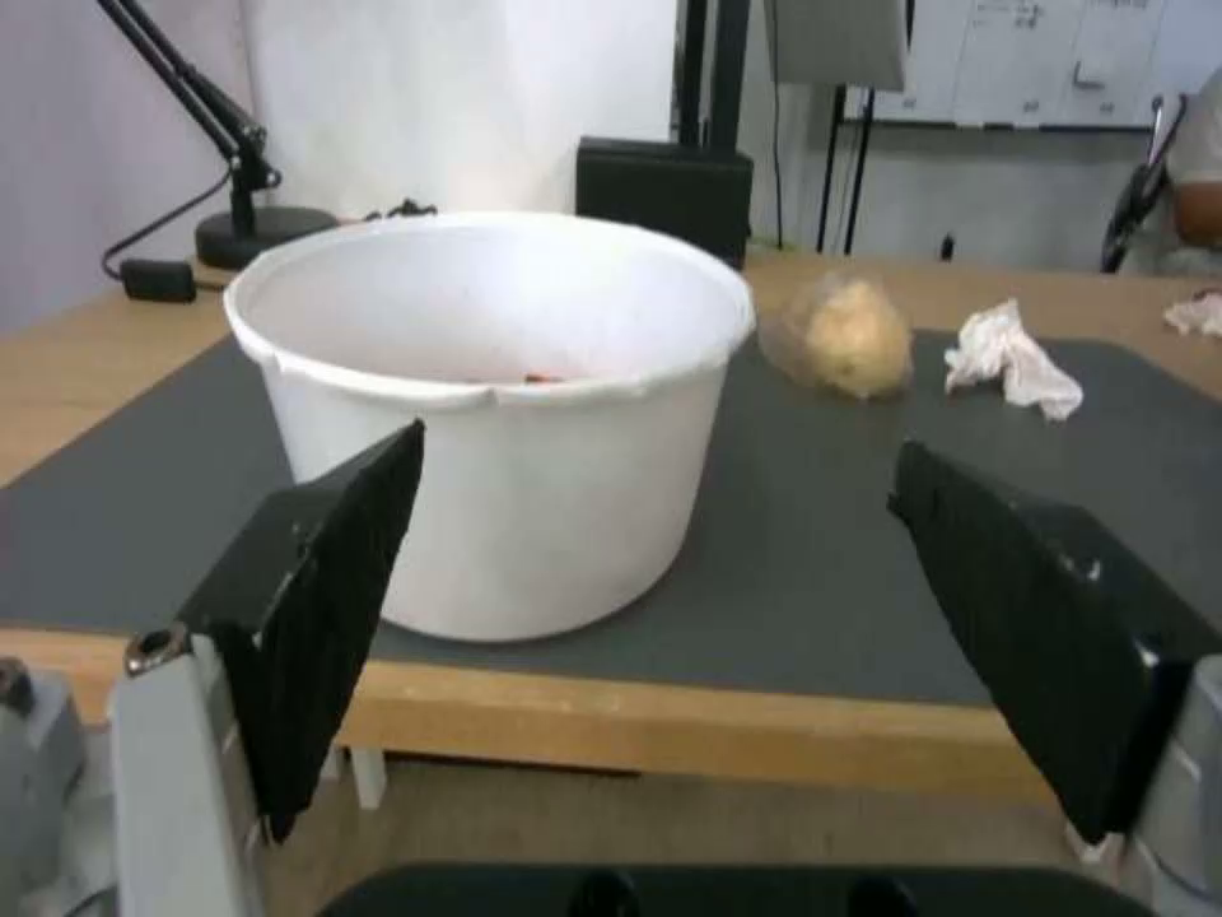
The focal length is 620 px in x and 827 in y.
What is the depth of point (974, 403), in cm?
45.7
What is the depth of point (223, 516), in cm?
30.3
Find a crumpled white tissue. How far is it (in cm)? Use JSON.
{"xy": [1008, 358], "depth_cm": 46.2}
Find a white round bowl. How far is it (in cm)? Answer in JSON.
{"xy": [503, 406], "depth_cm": 19.6}
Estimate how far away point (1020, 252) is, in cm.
315.2
